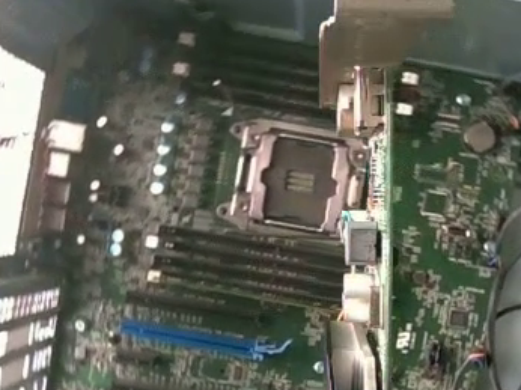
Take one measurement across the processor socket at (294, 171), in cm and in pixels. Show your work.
Actual span ≈ 7.0 cm
Endpoints: (285, 227), (303, 125)
Apparent span = √((303 − 285)² + (227 − 125)²) = 104 px
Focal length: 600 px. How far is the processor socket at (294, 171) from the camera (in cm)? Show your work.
Distance from the camera = focal length × actual span / apparent span = 600 × 7.0 / 104 = 40.4 cm
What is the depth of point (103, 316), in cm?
40.1
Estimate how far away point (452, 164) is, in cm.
40.1
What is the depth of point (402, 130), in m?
0.399
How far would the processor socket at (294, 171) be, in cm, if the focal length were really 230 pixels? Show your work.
Distance from the camera = focal length × actual span / apparent span = 230 × 7.0 / 104 = 15.5 cm
